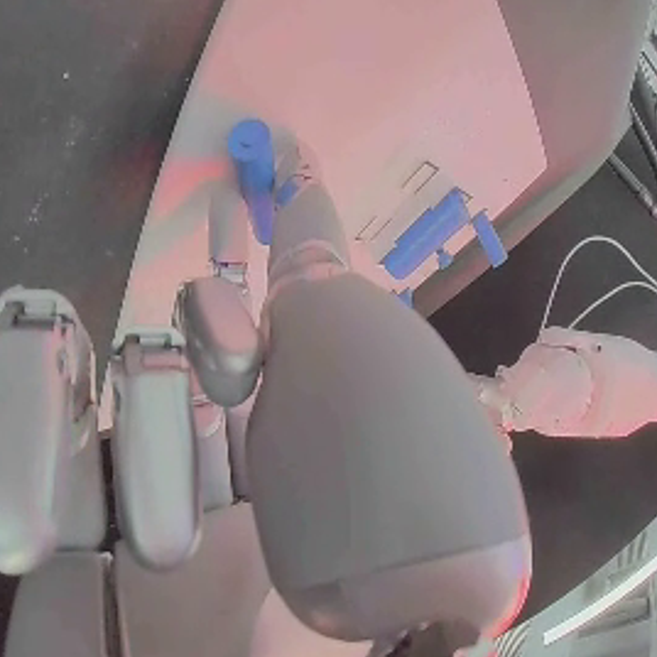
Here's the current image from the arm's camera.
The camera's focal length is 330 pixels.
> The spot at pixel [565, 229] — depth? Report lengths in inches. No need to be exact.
26 in
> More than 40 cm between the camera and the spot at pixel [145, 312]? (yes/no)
no
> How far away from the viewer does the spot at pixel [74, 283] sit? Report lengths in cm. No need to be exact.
12 cm
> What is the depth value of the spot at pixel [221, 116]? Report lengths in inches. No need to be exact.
4 in
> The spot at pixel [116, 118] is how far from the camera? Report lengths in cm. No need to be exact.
8 cm
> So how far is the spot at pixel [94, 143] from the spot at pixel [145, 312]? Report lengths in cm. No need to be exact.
9 cm
